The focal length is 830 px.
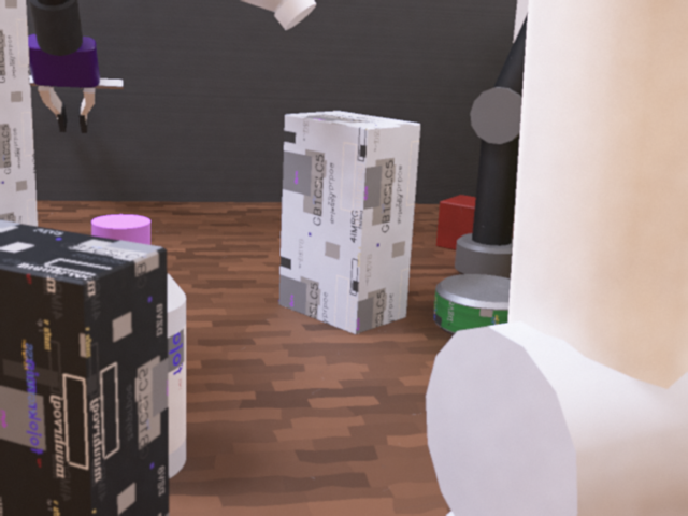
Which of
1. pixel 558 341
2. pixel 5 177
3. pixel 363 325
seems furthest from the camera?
pixel 363 325

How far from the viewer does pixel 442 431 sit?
0.343 m

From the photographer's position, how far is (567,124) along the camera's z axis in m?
0.286

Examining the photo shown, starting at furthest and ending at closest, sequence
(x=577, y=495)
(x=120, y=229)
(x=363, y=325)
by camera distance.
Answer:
(x=363, y=325) → (x=120, y=229) → (x=577, y=495)

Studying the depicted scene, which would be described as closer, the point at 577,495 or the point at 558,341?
the point at 577,495

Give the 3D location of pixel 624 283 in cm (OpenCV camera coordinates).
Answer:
(9.6, 0.9, 28.7)

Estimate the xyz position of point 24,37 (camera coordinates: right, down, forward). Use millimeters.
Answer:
(-188, -130, 490)

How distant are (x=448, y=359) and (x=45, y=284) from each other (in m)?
0.175

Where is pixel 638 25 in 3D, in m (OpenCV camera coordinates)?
(0.095, -0.075, 0.269)

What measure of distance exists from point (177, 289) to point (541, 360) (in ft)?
0.754

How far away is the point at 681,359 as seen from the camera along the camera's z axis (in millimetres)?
301

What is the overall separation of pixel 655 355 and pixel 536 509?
0.224 ft

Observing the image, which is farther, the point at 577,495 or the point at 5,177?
the point at 5,177

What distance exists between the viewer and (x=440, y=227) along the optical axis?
960 millimetres

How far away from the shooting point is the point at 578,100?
0.282 meters

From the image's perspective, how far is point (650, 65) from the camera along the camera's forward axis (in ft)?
0.889

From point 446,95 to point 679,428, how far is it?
0.905 metres

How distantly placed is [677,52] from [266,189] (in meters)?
0.898

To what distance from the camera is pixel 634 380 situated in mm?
294

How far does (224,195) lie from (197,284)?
14.18 inches

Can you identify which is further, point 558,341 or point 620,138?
point 558,341

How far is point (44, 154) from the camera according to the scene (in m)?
1.075

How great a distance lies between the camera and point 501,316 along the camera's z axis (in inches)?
26.56
